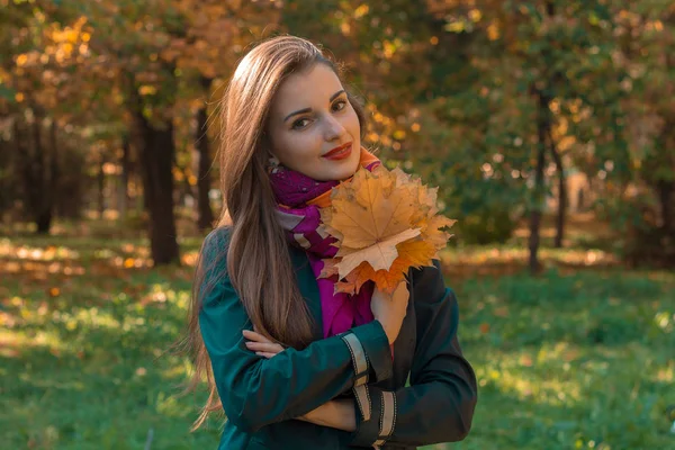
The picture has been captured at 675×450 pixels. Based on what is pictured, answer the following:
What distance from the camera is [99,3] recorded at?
32.6ft

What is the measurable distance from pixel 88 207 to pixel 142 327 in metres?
36.7

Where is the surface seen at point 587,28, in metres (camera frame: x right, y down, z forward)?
(3.71, -2.91, 13.24)

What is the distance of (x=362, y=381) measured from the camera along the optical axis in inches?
83.3

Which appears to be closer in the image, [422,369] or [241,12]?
[422,369]

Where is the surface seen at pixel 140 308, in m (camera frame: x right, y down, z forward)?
(-2.26, 0.96, 10.23)

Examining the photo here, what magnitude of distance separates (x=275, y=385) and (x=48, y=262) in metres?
16.4

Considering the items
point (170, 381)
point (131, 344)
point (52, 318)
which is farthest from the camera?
point (52, 318)

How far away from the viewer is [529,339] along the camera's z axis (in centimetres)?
895

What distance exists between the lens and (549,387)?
6.90m

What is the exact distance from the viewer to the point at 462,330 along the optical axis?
948 cm

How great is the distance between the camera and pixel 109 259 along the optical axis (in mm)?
17734

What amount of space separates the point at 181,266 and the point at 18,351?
7.24 meters

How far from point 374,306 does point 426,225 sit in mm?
234

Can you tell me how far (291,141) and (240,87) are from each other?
202mm

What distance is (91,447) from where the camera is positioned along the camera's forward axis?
535 cm

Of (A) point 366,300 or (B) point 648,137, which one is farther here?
(B) point 648,137

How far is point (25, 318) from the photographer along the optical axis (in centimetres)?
994

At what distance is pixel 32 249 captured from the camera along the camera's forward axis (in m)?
21.2

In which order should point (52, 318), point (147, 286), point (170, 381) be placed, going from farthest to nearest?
point (147, 286) > point (52, 318) > point (170, 381)

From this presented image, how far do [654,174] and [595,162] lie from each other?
6.28 ft

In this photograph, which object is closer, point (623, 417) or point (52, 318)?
point (623, 417)

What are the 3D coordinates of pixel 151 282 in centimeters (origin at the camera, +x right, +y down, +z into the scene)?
(-267, 83, 1282)
